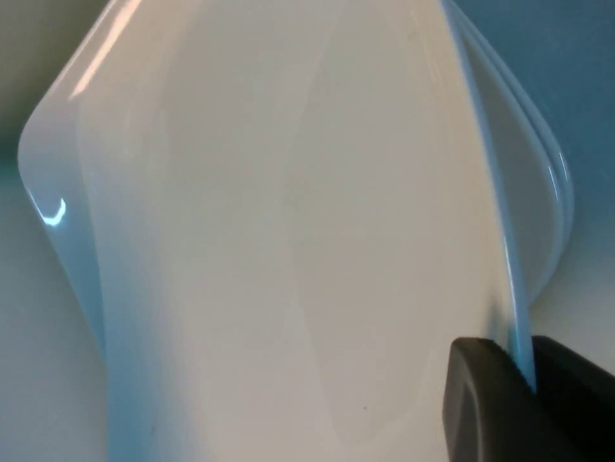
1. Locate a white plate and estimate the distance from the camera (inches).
column 279, row 224, 9 inches
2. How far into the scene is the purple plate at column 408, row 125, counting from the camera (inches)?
I can't see the purple plate here.
